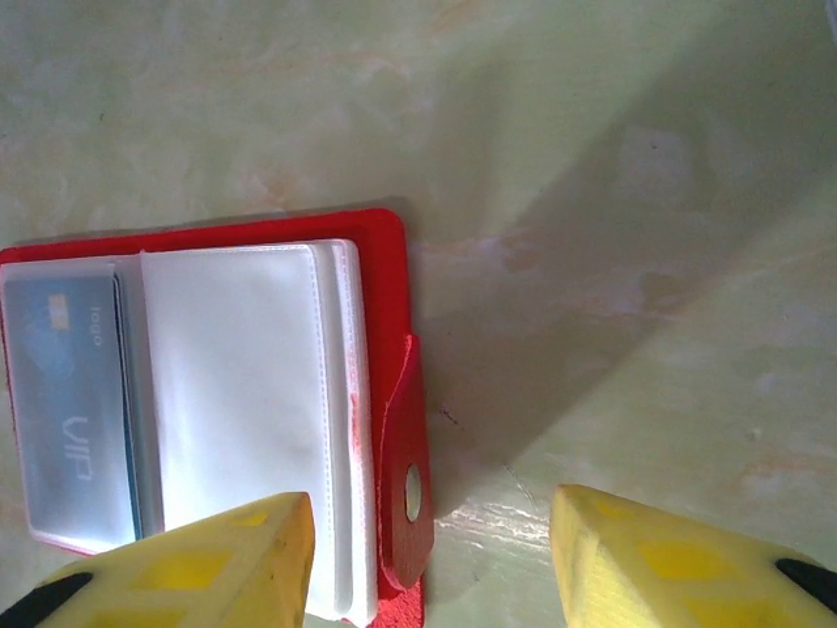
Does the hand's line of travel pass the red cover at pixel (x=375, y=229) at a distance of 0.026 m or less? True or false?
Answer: false
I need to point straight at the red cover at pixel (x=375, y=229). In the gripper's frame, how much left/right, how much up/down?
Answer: 0.013 m to the left, 0.039 m up
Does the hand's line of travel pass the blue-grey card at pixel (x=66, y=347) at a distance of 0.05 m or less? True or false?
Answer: false
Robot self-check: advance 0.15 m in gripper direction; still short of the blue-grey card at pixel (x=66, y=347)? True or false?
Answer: false
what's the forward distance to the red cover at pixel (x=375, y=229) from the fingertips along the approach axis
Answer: 0.051 m
